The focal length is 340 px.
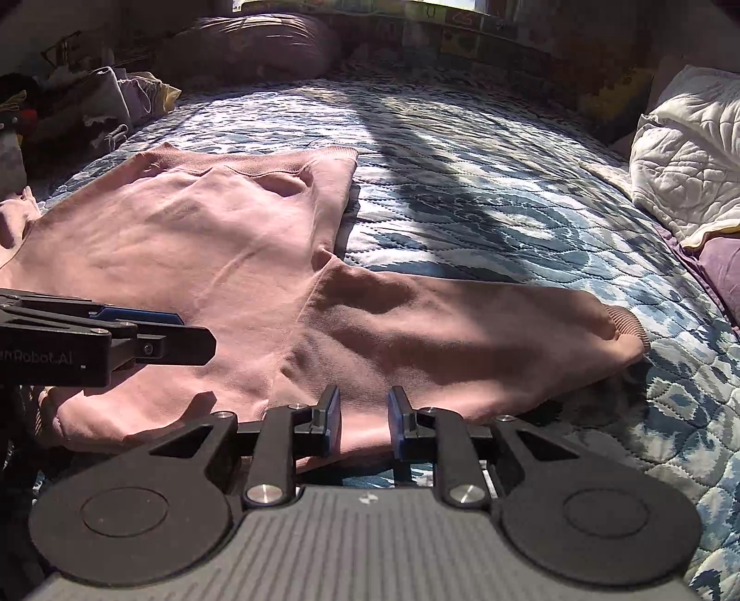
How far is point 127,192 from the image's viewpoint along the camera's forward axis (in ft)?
1.01

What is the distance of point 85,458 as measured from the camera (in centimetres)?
11.8

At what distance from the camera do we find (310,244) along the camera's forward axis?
9.27 inches

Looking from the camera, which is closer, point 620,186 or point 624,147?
point 620,186

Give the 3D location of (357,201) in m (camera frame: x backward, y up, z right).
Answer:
(-0.309, 0.103, -0.007)

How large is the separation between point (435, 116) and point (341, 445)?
0.77 metres

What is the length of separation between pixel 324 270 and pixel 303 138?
33.9 centimetres

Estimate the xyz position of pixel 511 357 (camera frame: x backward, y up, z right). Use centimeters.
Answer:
(-16.8, -2.4, 7.7)

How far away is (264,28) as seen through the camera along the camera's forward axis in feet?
3.01

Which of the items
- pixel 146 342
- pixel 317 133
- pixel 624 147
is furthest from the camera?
pixel 624 147

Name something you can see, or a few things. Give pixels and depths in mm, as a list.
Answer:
- blue patterned quilt [485, 194]: 359 mm
- pink sweatshirt [185, 240]: 241 mm

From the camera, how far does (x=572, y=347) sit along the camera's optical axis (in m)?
0.17

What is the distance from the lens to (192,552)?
0.04 metres

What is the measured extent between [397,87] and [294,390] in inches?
49.18

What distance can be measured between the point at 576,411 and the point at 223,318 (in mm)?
209

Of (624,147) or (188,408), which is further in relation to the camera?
(624,147)

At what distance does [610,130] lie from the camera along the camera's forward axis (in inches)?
38.18

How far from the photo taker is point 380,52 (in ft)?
4.33
